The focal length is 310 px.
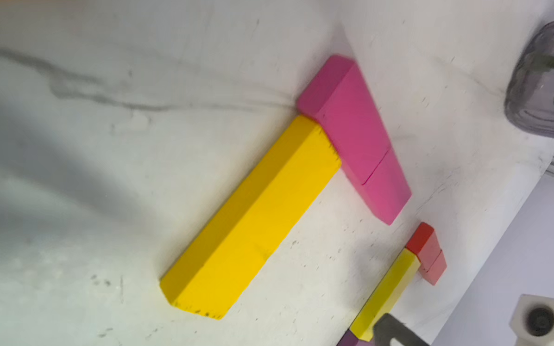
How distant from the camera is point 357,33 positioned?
143 millimetres

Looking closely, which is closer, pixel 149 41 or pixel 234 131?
pixel 149 41

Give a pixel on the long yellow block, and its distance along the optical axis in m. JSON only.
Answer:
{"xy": [249, 217], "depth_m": 0.132}

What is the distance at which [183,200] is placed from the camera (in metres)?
0.127

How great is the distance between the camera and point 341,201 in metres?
0.187

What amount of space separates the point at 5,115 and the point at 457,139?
27.9 centimetres

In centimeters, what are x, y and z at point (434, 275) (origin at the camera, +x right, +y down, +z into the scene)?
(18.2, 11.1, 33.0)

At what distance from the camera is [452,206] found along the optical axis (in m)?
0.318

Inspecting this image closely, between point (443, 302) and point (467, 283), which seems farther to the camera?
point (467, 283)

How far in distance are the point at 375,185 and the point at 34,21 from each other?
150 mm

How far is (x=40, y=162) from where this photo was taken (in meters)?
0.097

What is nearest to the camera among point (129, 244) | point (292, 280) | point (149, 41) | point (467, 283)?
point (149, 41)

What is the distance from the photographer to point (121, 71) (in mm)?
99

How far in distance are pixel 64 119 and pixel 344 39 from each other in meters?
0.107

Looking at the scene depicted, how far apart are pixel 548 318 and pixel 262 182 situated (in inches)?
8.55

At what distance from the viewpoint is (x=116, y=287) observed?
0.124 metres

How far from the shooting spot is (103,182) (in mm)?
108

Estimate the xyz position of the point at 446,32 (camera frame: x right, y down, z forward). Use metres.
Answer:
(0.103, -0.080, 0.182)
